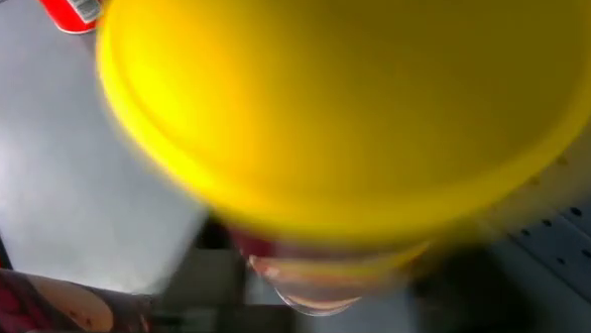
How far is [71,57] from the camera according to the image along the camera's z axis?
36.0 centimetres

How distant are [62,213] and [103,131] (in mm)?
80

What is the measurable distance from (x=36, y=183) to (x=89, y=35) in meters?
0.186

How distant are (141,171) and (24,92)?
6.71 inches

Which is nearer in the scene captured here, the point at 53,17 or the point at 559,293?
the point at 559,293

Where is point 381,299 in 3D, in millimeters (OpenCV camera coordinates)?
(58, 89, 225)

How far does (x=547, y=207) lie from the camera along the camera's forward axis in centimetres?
20.4

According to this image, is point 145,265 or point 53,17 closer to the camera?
point 145,265

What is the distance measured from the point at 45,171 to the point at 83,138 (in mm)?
40

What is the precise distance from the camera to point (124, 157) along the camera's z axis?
0.292 meters

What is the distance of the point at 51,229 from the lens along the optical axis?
26.4 cm

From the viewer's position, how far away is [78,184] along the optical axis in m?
0.282

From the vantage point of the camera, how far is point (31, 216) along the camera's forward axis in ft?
0.885

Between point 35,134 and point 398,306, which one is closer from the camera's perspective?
point 398,306

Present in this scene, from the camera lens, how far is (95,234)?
25.9 centimetres

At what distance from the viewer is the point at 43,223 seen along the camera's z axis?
0.266 m

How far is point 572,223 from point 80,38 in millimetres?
475

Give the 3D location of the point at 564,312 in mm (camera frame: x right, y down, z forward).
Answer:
(175, 95, 219)

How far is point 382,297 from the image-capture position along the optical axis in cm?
22.6

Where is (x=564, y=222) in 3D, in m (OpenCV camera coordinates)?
(0.161, 0.034, 0.201)

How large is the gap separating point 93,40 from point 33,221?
211 millimetres
